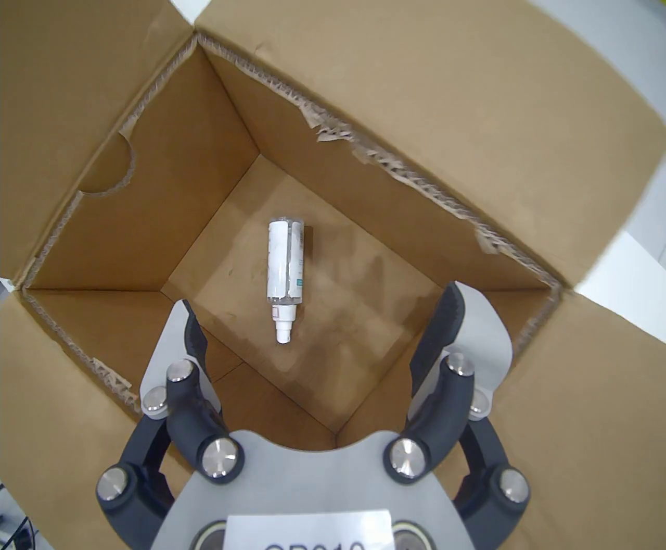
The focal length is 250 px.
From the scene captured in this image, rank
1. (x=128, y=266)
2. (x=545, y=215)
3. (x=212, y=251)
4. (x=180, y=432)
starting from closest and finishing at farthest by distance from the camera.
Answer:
(x=180, y=432), (x=545, y=215), (x=128, y=266), (x=212, y=251)

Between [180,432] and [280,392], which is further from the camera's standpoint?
[280,392]

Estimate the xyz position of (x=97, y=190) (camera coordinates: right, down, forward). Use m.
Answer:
(-0.163, -0.063, 0.175)

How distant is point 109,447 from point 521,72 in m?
0.344

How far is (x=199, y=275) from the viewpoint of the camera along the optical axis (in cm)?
31.6

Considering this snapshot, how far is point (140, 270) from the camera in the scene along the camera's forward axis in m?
0.266

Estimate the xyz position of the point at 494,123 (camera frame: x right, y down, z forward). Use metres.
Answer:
(0.104, -0.093, 0.142)

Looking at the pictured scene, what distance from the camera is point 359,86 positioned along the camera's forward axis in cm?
15.1

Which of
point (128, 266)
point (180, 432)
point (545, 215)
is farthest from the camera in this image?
point (128, 266)

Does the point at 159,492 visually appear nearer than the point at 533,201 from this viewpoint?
Yes

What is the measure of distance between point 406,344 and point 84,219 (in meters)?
0.323

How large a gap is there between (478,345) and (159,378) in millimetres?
107

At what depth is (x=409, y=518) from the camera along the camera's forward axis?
0.157 ft

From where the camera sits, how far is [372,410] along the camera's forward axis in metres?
0.262

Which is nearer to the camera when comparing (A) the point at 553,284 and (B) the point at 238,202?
(A) the point at 553,284

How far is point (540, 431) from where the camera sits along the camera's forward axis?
14.0 cm

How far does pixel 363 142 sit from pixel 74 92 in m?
0.177

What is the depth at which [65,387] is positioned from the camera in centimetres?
15.8

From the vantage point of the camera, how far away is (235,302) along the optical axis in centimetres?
31.2

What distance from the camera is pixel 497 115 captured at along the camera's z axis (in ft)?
0.464

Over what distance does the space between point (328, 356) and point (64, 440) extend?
0.229 metres

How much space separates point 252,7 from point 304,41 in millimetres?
50

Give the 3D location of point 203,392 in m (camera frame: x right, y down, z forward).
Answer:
(-0.037, 0.036, 0.079)
